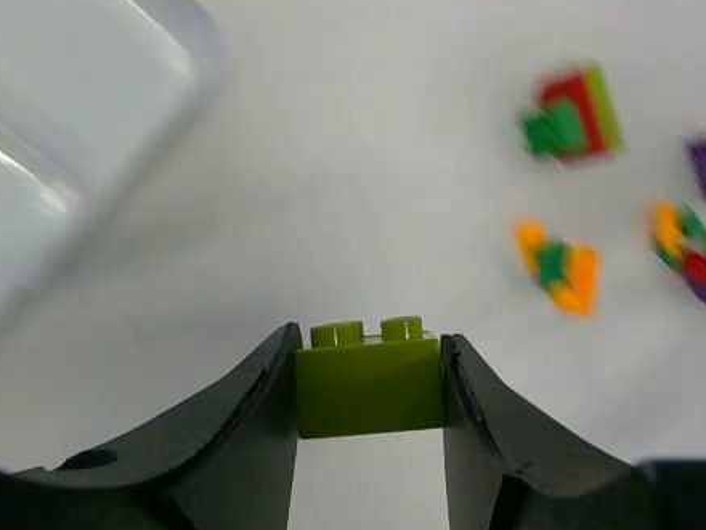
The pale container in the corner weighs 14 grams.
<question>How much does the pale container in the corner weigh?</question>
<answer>It weighs 14 grams.</answer>
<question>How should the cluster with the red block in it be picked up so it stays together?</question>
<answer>Grip it gently around its joined pieces and lift it slowly so that nothing pops off.</answer>
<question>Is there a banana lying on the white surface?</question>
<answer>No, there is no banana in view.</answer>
<question>distance between the lime brick seen at 368,379 and the white tray seen at 32,121? No need to be exact. Don't use digits.</question>
<answer>Two hundred eleven millimetres</answer>
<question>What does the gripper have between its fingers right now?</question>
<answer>A green toy brick.</answer>
